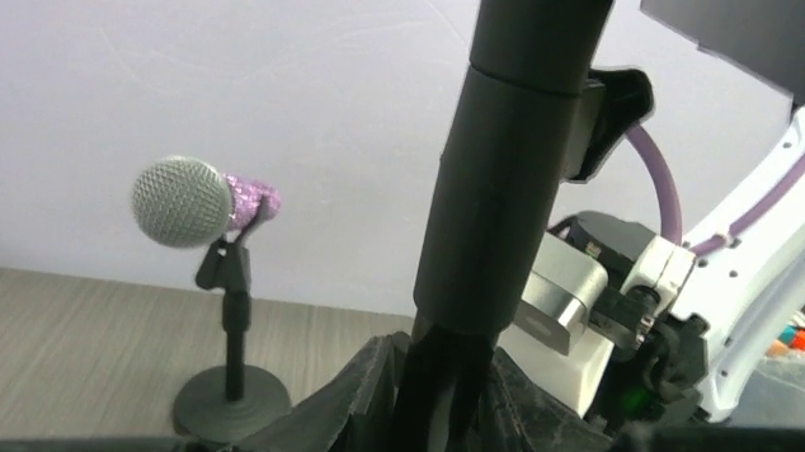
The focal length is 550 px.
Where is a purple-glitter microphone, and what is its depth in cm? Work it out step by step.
Position in the image: (198, 203)
Edges: (188, 247), (215, 170)
Apparent size = √((215 − 188)² + (247 − 170)²) = 82 px
Physical size ≈ 4.4 cm
Distance from the camera = focal length × physical size / apparent size = 550 × 4.4 / 82 = 29.5 cm
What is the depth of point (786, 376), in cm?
81.5
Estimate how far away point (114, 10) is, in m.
0.527
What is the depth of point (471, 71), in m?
0.090
